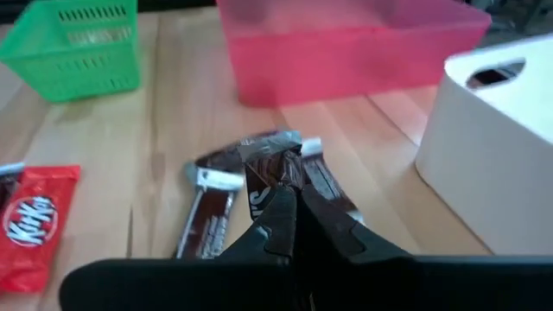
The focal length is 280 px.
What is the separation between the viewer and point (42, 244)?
162 millimetres

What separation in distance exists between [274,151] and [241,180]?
0.087m

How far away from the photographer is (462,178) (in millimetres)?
172

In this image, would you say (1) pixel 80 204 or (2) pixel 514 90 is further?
(2) pixel 514 90

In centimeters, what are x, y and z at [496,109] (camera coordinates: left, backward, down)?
(-11.1, -13.8, -2.2)

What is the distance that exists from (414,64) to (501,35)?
2831 millimetres

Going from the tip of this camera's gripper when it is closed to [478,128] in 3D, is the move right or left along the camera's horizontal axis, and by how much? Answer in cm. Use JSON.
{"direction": "right", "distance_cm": 10.0}

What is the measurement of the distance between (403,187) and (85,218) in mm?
222

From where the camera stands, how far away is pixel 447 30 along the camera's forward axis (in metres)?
0.252

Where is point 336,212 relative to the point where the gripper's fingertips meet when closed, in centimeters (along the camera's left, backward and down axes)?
(-0.7, 2.7, -0.1)

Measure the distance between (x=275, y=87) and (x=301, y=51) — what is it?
0.134 feet

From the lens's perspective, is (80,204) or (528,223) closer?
(528,223)

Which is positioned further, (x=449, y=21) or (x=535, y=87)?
(x=449, y=21)

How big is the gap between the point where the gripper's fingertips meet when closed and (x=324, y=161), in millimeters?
110

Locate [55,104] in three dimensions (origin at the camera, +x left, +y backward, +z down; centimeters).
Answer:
(21.9, -27.8, -4.9)

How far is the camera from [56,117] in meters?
0.264

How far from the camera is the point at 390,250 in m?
0.060

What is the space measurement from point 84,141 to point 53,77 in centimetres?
7.2

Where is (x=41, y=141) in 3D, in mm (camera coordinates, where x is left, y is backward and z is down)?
(202, -240, -10)

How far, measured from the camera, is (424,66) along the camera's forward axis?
0.912ft

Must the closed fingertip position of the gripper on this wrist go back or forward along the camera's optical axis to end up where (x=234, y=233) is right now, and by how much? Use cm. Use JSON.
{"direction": "forward", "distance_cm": 6.9}

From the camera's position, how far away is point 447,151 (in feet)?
0.583

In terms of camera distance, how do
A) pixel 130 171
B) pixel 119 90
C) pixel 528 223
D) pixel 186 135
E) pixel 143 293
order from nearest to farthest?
pixel 143 293 < pixel 528 223 < pixel 130 171 < pixel 186 135 < pixel 119 90

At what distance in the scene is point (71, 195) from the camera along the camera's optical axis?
0.198 metres

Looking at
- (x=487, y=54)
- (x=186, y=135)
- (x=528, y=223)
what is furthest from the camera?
(x=186, y=135)

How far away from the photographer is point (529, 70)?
20.8cm

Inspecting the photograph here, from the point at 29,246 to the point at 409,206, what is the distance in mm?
237
